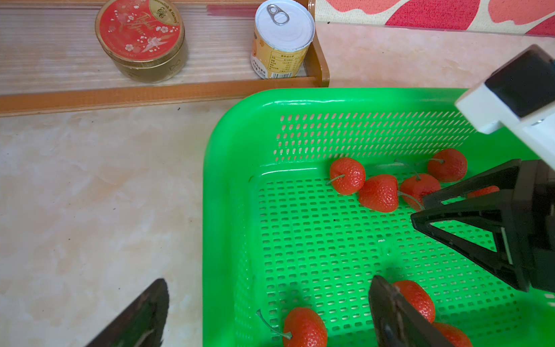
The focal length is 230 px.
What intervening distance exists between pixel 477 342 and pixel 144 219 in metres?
0.35

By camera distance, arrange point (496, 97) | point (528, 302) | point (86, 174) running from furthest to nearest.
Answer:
point (528, 302) → point (86, 174) → point (496, 97)

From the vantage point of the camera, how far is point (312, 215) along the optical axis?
25.7 cm

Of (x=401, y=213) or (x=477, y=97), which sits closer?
(x=477, y=97)

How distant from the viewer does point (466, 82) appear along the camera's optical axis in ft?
1.27

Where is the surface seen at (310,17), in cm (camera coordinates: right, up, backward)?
(4.1, 18.1, -27.1)

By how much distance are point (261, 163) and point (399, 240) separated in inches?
6.93

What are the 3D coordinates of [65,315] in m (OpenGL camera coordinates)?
(-0.185, -0.115, -0.193)

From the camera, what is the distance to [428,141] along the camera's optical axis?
26.7 centimetres

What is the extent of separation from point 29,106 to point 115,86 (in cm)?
8.3

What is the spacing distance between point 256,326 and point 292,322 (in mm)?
37

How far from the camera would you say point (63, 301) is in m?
0.20

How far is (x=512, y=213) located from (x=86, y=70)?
0.44 meters

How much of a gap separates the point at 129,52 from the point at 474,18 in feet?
2.01

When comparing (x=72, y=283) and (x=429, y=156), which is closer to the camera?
(x=72, y=283)

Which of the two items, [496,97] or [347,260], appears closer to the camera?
[496,97]

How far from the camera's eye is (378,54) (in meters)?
0.37

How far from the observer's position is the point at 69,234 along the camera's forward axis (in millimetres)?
212

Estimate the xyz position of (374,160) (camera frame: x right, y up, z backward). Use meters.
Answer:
(0.117, 0.016, -0.279)

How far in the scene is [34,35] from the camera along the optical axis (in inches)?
10.71

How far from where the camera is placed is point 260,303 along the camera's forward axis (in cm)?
22.0

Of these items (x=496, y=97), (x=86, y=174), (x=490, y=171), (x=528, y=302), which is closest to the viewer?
(x=496, y=97)

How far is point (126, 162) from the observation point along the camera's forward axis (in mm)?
244
